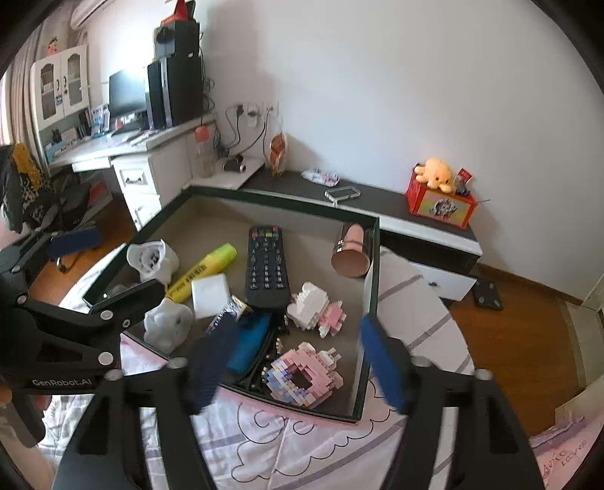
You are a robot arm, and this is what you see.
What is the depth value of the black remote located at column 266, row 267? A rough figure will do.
Roughly 0.25 m.
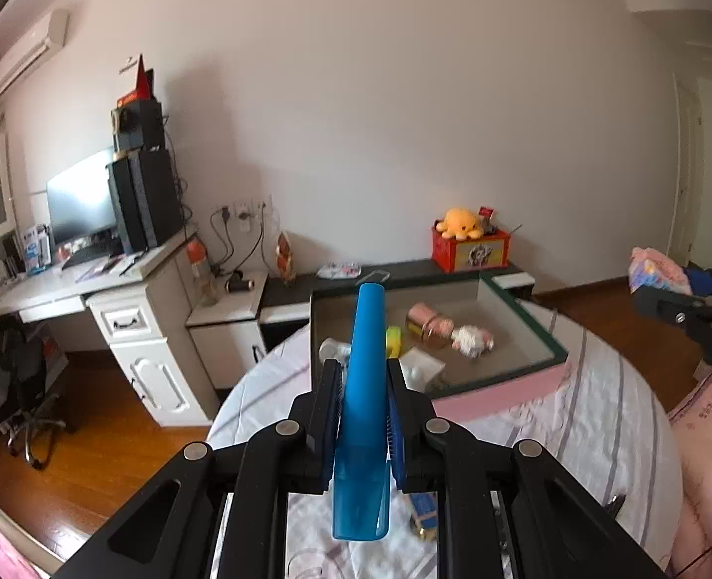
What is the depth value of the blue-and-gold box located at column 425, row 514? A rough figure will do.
Roughly 0.18 m.
